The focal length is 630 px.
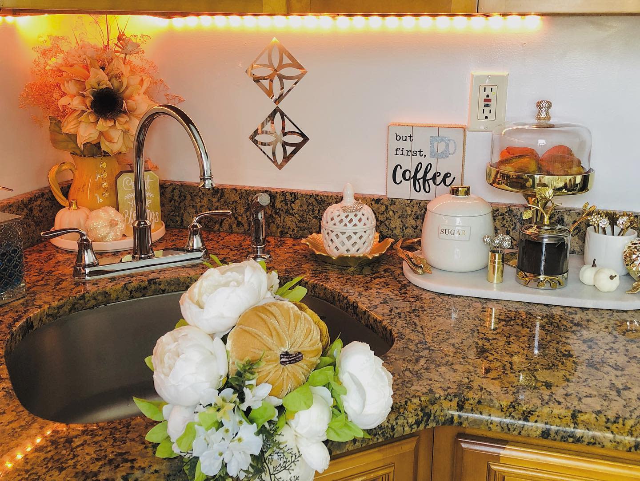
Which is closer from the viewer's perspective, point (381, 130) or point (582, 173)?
point (582, 173)

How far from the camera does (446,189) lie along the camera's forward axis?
4.78ft

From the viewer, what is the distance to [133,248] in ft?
4.66

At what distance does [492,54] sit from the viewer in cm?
136

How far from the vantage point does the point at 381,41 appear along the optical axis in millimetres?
1430

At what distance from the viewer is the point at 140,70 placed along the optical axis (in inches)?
59.5

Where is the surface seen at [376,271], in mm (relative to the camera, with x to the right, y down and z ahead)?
(121, 67, 1349)

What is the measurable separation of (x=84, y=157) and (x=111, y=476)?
958mm

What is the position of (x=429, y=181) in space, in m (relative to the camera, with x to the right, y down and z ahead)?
(0.25, -0.14, 1.46)

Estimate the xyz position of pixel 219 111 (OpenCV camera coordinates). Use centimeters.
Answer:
(-26, -33, 160)

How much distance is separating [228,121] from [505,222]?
726 mm

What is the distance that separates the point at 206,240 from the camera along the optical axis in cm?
158

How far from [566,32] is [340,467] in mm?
989

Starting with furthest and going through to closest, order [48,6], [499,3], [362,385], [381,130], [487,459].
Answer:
[381,130], [48,6], [499,3], [487,459], [362,385]

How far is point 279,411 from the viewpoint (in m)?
0.70

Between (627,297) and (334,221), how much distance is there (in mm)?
587

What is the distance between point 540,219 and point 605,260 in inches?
6.0

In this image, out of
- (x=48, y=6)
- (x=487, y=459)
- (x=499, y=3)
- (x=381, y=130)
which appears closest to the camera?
(x=487, y=459)

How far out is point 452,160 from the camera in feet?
4.70

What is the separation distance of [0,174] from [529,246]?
3.87ft

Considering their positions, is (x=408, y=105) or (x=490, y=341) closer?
(x=490, y=341)

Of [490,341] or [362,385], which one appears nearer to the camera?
[362,385]

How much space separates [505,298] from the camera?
119 cm
